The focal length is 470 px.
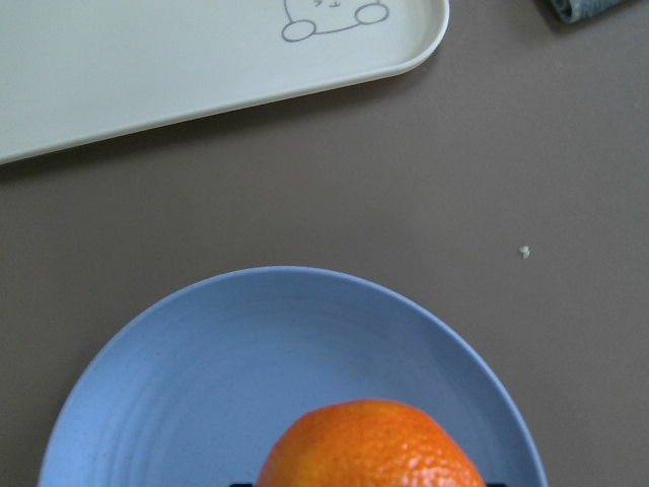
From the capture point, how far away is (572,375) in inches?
8.80

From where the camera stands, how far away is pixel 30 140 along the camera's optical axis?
0.262 m

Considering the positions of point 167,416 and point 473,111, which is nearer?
point 167,416

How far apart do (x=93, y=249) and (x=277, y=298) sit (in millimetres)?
110

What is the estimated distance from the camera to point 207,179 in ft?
0.830

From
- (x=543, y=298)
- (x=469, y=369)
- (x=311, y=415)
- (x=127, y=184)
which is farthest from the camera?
(x=127, y=184)

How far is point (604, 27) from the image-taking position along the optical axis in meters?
0.247

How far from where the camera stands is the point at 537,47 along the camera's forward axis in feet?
0.814

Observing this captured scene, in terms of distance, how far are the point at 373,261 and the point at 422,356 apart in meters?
0.053

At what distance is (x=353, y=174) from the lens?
0.247m

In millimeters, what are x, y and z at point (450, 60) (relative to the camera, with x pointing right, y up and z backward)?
(67, 97, -251)

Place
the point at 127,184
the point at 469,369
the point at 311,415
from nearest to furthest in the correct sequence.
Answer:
the point at 311,415 → the point at 469,369 → the point at 127,184

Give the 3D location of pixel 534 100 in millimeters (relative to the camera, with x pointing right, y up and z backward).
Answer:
(109, 74, -244)

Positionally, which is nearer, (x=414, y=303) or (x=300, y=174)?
(x=414, y=303)

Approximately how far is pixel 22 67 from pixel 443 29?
0.238m

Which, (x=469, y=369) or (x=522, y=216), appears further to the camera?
(x=522, y=216)

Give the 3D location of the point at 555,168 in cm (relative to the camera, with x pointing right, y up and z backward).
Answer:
(11.7, 3.7, -23.9)

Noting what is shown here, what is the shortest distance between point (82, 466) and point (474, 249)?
21.0cm

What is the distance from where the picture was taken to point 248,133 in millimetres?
254

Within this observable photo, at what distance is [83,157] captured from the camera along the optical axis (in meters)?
0.260

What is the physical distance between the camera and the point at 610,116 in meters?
0.240

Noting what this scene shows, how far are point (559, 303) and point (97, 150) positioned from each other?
25.6 cm

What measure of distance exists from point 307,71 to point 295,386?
0.164 meters
